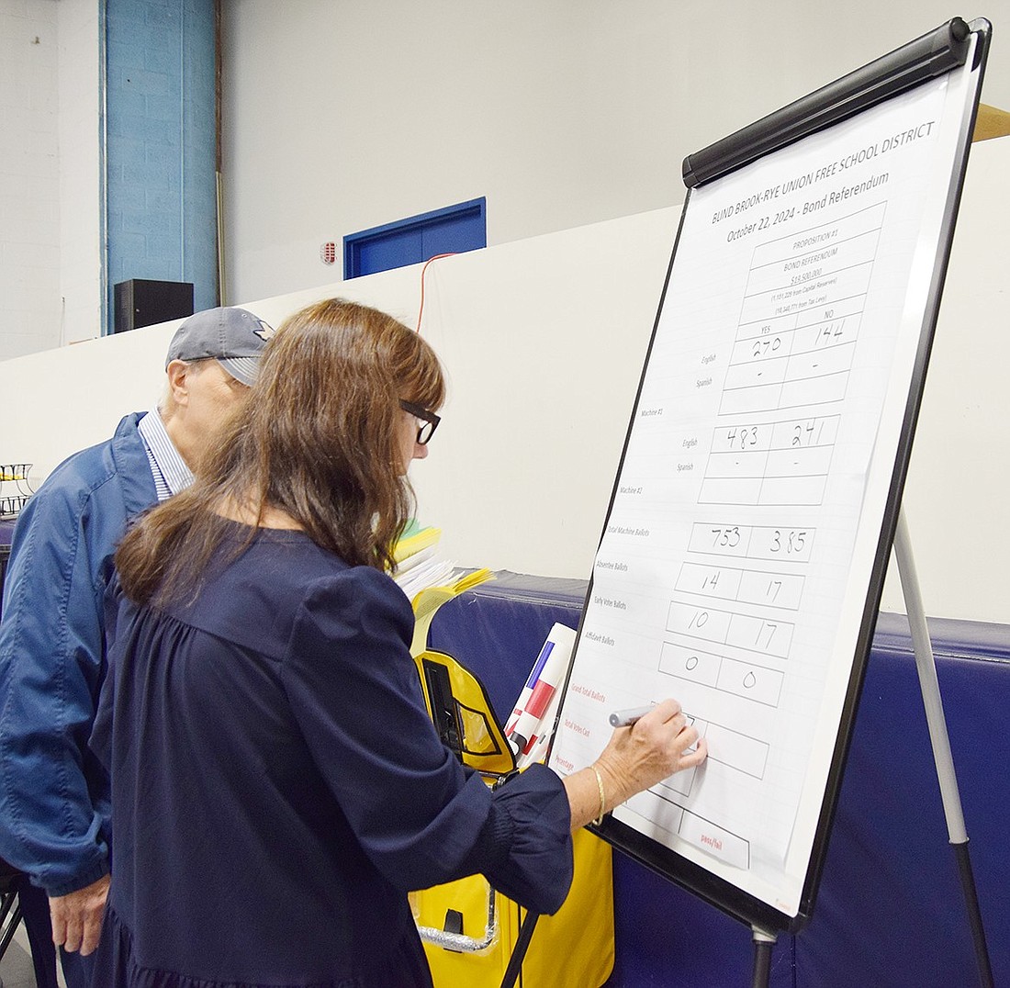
- the large white chart paper longest dimension: 92 cm
- the large white chart paper depth from viewpoint: 173 cm
- distance from camera to the woman with long brown hair: 155 cm
- real distance the gray baseball cap seen at 222,341 to the woman with long brown hair seen at 309,698: 81 cm
